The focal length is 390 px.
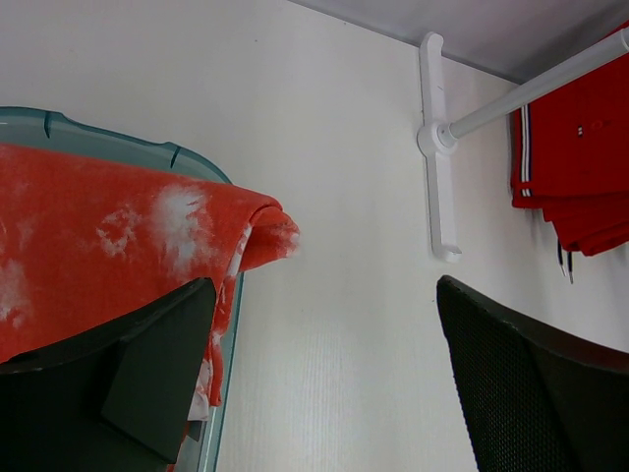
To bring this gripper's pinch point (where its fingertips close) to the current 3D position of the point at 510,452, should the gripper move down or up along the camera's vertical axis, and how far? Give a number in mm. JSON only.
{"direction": "down", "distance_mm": 32}

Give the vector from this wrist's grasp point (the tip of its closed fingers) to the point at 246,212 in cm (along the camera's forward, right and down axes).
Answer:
(11.8, -5.2, -3.6)

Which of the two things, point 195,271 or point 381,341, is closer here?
point 195,271

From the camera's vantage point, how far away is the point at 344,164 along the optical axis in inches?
20.00

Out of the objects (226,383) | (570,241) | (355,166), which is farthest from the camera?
(570,241)

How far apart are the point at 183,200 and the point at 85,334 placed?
0.181m

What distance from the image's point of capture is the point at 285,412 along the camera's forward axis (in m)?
0.403

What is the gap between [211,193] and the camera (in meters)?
0.272

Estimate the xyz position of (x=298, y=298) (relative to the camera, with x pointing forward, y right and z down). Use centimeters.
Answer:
(43.8, -2.4, 7.0)

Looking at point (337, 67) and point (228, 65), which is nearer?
point (228, 65)

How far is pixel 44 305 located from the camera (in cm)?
26.6

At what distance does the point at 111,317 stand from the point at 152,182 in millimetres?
100

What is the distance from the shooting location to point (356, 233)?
490 millimetres

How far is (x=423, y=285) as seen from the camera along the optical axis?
51.3cm

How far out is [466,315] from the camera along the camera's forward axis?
0.118m

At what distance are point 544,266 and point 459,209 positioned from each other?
189 millimetres

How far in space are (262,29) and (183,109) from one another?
0.169m

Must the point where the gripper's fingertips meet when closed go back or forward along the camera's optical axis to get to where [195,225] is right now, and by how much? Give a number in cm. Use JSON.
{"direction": "forward", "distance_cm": 11.0}

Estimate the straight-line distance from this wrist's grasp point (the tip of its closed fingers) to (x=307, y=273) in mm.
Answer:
302

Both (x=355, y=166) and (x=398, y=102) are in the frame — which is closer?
(x=355, y=166)

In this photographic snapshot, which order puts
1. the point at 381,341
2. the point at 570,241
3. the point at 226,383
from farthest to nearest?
the point at 570,241 > the point at 381,341 > the point at 226,383

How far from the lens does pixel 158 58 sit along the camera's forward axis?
438mm

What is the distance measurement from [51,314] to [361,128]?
16.44 inches

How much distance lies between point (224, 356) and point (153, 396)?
0.221 meters

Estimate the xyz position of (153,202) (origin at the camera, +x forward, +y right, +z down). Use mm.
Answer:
(262, -113, -24)

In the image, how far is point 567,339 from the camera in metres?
0.085

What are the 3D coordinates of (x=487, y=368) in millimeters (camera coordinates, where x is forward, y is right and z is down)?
(102, 45, 35)
